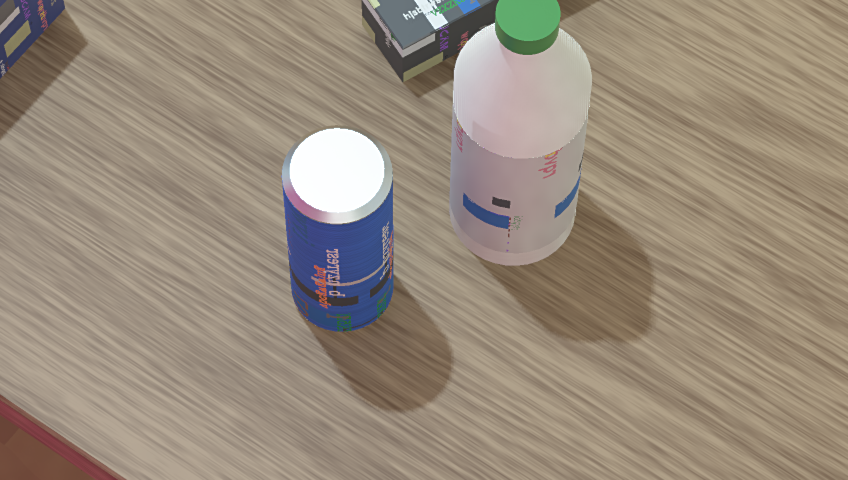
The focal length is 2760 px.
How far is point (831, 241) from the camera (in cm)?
145.0
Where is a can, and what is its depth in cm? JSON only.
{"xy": [339, 227], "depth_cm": 131.1}
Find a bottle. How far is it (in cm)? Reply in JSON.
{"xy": [518, 134], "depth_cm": 131.4}
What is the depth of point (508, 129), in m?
1.31
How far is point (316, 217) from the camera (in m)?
1.31
